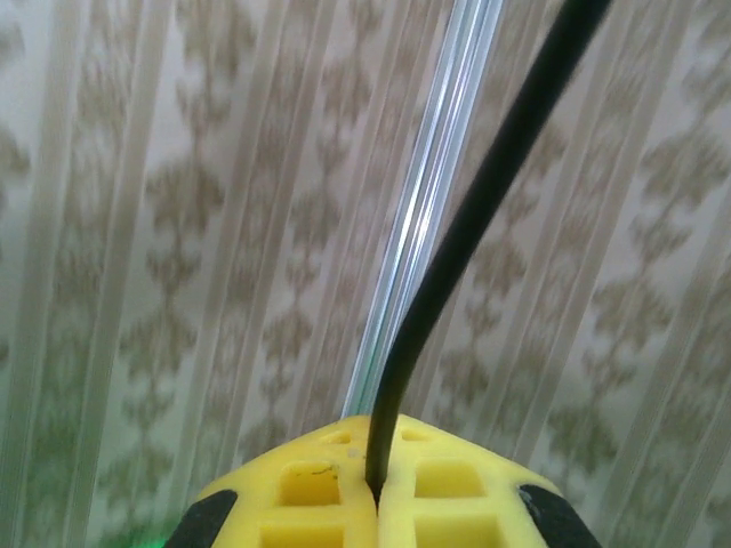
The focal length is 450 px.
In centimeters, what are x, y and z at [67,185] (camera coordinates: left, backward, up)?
(21.2, -31.0, 6.3)

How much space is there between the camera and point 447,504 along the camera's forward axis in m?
0.060

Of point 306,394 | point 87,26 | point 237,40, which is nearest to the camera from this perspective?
point 87,26

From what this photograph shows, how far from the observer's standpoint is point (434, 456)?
73mm

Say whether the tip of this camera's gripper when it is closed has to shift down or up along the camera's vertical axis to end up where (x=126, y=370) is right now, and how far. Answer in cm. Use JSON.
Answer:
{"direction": "down", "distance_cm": 4.8}

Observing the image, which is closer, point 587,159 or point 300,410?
point 587,159

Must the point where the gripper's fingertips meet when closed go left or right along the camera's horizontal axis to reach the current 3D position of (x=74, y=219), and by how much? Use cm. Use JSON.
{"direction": "left", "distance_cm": 21.5}

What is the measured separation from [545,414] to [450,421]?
0.390ft

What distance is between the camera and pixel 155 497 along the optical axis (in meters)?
0.442

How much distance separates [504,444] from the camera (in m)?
0.492

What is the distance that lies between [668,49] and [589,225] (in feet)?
0.556

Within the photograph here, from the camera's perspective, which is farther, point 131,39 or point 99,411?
point 99,411

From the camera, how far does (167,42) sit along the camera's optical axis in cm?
32.5

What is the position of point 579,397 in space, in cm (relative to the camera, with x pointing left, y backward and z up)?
(-20.9, -44.0, -12.3)

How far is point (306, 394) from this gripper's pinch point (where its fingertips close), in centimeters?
47.7

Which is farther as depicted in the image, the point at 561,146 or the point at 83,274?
the point at 561,146

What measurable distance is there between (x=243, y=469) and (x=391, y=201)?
49.5 cm

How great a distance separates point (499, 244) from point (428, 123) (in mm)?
170

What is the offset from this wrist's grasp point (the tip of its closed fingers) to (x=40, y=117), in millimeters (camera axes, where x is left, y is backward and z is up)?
(217, -194, 138)

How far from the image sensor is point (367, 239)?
539 mm

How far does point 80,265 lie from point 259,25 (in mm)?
240

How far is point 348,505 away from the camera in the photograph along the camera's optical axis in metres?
0.061

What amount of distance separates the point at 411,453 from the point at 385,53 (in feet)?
1.561

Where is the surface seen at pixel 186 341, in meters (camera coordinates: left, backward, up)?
(0.170, -0.413, -0.063)

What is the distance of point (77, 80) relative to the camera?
0.969 ft

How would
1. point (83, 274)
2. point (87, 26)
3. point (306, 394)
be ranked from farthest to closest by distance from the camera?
point (306, 394)
point (83, 274)
point (87, 26)

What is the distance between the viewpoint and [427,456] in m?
0.073
